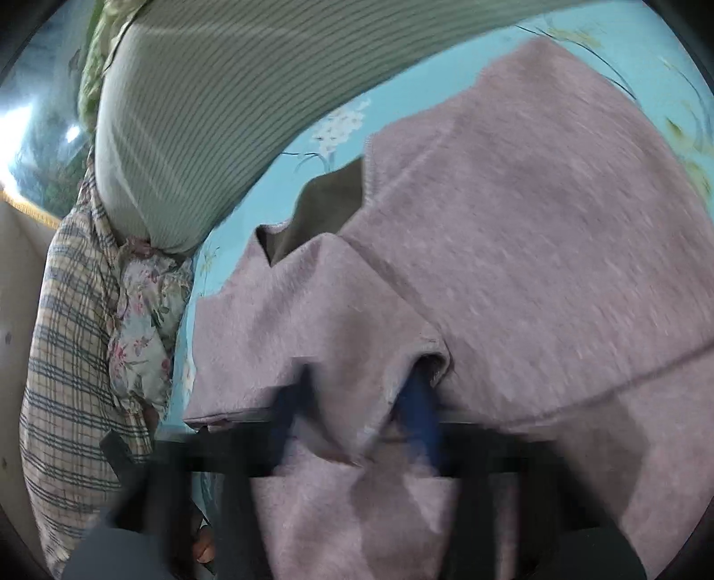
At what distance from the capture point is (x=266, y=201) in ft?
1.04

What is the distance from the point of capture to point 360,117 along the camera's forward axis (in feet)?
0.76

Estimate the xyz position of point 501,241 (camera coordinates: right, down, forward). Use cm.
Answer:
(6.6, -2.4, 11.0)

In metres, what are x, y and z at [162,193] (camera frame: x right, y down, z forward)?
(-0.344, -0.179, 0.376)

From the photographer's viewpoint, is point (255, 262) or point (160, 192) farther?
point (160, 192)

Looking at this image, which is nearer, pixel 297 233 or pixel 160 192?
pixel 297 233

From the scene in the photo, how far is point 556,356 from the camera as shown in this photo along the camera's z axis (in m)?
0.08

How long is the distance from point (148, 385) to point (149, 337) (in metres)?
0.12

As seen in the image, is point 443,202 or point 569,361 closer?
point 569,361

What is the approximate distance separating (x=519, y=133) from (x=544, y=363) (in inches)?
4.22

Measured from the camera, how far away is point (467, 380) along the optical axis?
106mm

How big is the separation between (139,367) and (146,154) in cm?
46.5

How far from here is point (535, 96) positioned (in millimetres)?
90

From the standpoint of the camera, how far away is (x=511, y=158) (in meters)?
0.10

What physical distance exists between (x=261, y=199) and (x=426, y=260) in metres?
0.27

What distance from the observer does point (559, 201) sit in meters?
0.09

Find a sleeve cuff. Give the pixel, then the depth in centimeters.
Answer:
(424,352), 11.7 centimeters

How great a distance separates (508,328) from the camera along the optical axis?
3.92 inches
